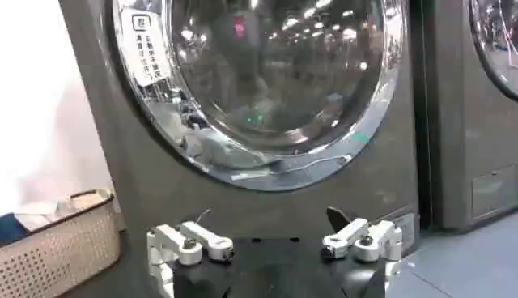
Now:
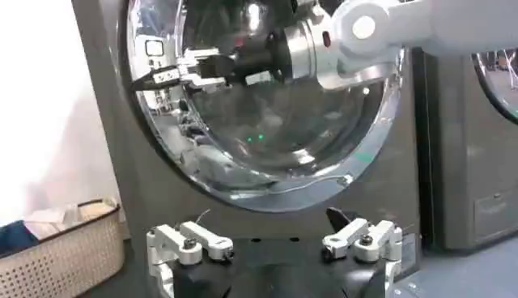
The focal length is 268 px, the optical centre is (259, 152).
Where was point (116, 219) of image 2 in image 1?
[111, 209]
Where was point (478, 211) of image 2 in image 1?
[475, 191]
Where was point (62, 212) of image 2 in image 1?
[54, 204]
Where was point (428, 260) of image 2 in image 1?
[427, 238]
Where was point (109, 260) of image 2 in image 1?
[105, 251]
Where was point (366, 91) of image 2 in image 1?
[363, 65]
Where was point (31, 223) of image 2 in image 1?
[22, 215]
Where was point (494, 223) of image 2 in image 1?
[491, 203]
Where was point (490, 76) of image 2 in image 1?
[489, 53]
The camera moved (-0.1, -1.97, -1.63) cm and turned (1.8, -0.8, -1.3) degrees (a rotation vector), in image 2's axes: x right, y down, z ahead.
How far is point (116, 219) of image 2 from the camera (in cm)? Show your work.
In image 1: (111, 209)
Lens distortion: small
Without the rotation = (111, 209) rotated by (-1.8, 0.8, 1.3) degrees = (113, 214)
Parallax in y = 214 - 219 = -5 px, too small to triangulate
Depth ~ 83.7 cm
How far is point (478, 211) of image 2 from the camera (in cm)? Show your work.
In image 1: (475, 191)
Lens distortion: small
Without the rotation = (475, 191) rotated by (-1.8, 0.8, 1.3) degrees = (481, 205)
Parallax in y = 205 - 211 = -6 px, too small to triangulate
Depth ~ 72.0 cm
